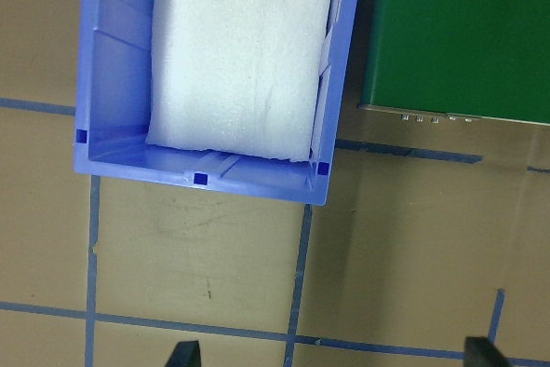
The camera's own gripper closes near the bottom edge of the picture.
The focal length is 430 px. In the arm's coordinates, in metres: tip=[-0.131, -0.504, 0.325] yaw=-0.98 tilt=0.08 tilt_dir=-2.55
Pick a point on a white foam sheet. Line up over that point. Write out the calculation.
White foam sheet: pixel (238, 34)
Where the gripper would land: (306, 191)
Error right in the picture ≈ -0.066 m
Error up in the picture ≈ 0.161 m
Picture right, in the arm's axes = (cos(yaw), sin(yaw)) = (cos(-0.98), sin(-0.98)) = (0.557, -0.830)
Picture up, in the arm's axes = (-sin(yaw), cos(yaw)) = (0.830, 0.557)
Move = error right × picture right + error up × picture up = -0.066 × (0.557, -0.830) + 0.161 × (0.830, 0.557) = (0.097, 0.144) m
New position = tip + move = (-0.131, -0.504) + (0.097, 0.144) = (-0.034, -0.360) m
Length of the move = √(0.097² + 0.144²) = 0.174 m
Lined up before moving (within 0.02 m)? 0.174 ≥ 0.02, so no
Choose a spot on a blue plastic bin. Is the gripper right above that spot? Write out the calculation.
Blue plastic bin: pixel (114, 62)
Where the gripper would land: (306, 191)
Error right in the picture ≈ -0.160 m
Error up in the picture ≈ 0.129 m
Picture right, in the arm's axes = (cos(yaw), sin(yaw)) = (cos(-0.98), sin(-0.98)) = (0.557, -0.830)
Picture up, in the arm's axes = (-sin(yaw), cos(yaw)) = (0.830, 0.557)
Move = error right × picture right + error up × picture up = -0.160 × (0.557, -0.830) + 0.129 × (0.830, 0.557) = (0.018, 0.205) m
New position = tip + move = (-0.131, -0.504) + (0.018, 0.205) = (-0.113, -0.299) m
Length of the move = √(0.018² + 0.205²) = 0.206 m
Lined up (within 0.02 m)? 0.206 ≥ 0.02, so no
